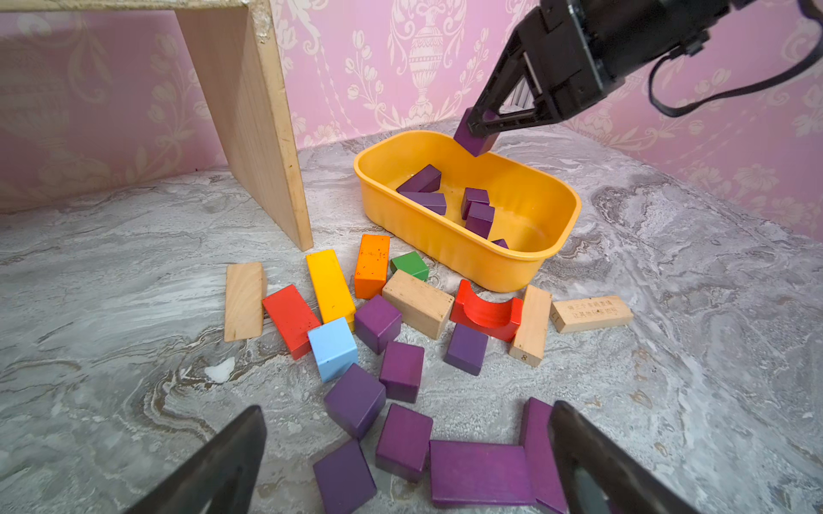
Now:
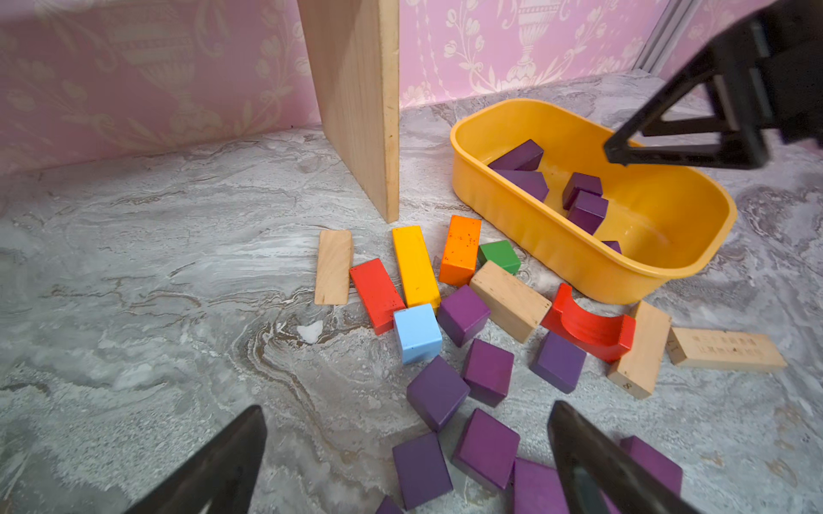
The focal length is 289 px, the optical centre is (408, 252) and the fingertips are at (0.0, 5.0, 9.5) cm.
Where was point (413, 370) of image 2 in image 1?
[334, 386]
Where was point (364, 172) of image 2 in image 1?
[273, 205]
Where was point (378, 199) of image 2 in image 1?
[290, 229]
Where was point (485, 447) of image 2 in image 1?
[402, 438]
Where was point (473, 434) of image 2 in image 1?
[389, 429]
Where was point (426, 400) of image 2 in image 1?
[343, 409]
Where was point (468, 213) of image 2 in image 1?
[380, 232]
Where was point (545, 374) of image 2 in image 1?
[457, 362]
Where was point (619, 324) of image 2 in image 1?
[510, 306]
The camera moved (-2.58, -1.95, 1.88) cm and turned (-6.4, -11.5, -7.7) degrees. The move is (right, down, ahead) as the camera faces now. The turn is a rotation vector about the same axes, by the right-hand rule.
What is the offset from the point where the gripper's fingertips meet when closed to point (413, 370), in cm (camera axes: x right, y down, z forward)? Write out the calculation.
In image 1: (334, 386)
Lens distortion: small
Corrected for the turn = (334, 386) rotated by (6.4, 11.5, 7.7) degrees = (381, 338)
Parallax in x = 381 - 413 = -32 px
Pixels from centre = 381 - 408 = -27 px
Depth = (focal length · move right - pixels from centre · move ahead) / parallax = (289 · (-2.58) - (-27) · 1.88) / (-32) = (-745.62 - (-50.76)) / (-32) = -694.86 / (-32) = 21.7 cm
Right of the camera ≈ 0.4 cm
Down from the camera ≈ 8.3 cm
Offset = (right, down, depth) - fingertips = (0.4, 8.3, 21.7) - (0.0, 5.0, 9.5) = (0.4, 3.3, 12.2) cm
Between the fingers? no
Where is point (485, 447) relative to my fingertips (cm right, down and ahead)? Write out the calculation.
In image 1: (402, 438)
Lens distortion: small
Corrected for the turn = (402, 438) rotated by (6.4, 11.5, 7.7) degrees = (437, 398)
Parallax in y = 398 - 447 = -49 px
Pixels from centre = 398 - 252 = 146 px
Depth = (focal length · move down - pixels from centre · move ahead) / parallax = (289 · (-1.95) - 146 · 1.88) / (-49) = (-563.55 - 274.48) / (-49) = -838.03 / (-49) = 17.1 cm
Right of the camera ≈ 4.6 cm
Down from the camera ≈ 10.8 cm
Offset = (right, down, depth) - fingertips = (4.6, 10.8, 17.1) - (0.0, 5.0, 9.5) = (4.6, 5.8, 7.6) cm
Between the fingers? no
